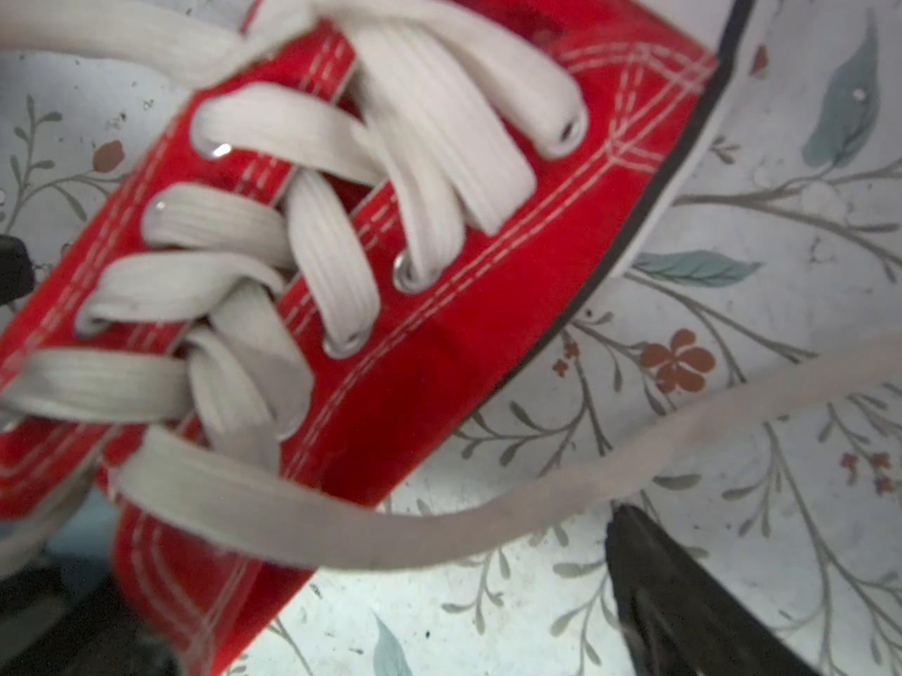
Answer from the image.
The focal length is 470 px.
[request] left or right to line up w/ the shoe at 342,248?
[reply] left
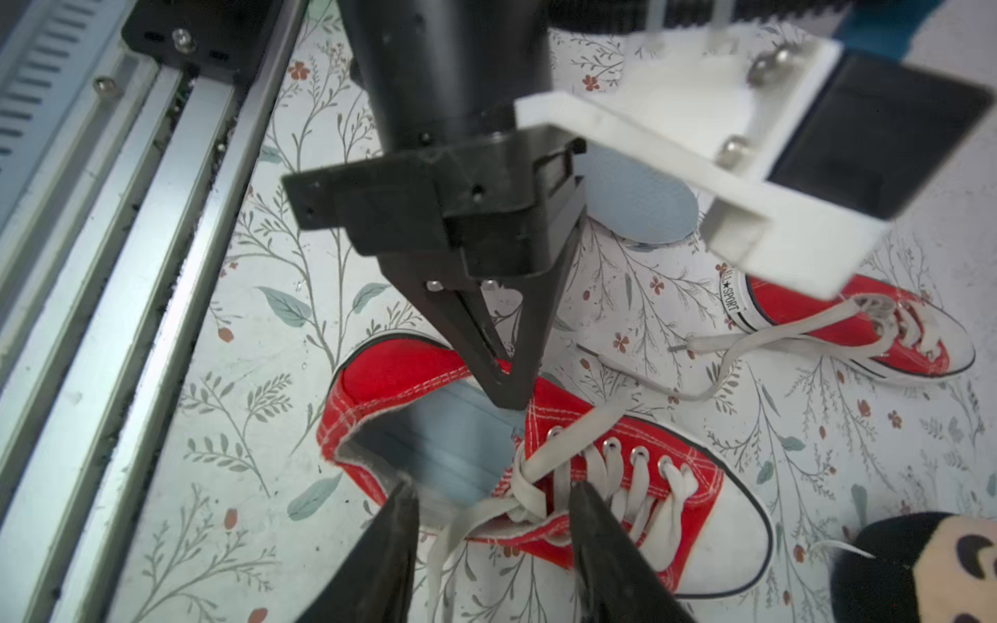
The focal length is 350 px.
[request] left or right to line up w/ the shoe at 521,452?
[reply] right
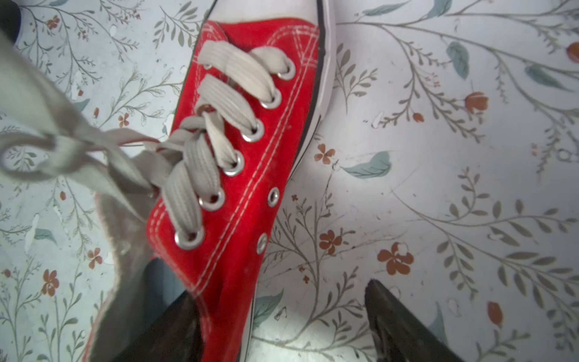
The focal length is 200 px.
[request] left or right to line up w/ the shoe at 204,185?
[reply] left
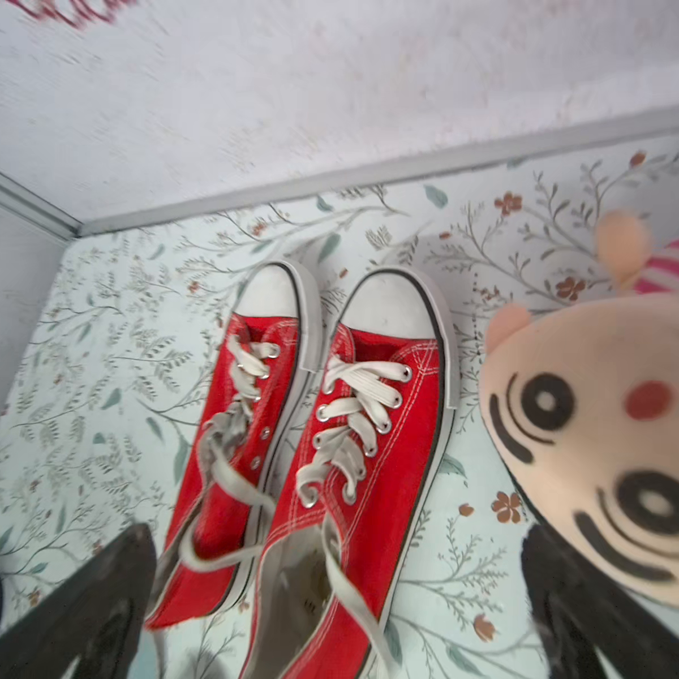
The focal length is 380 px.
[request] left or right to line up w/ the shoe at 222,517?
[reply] left
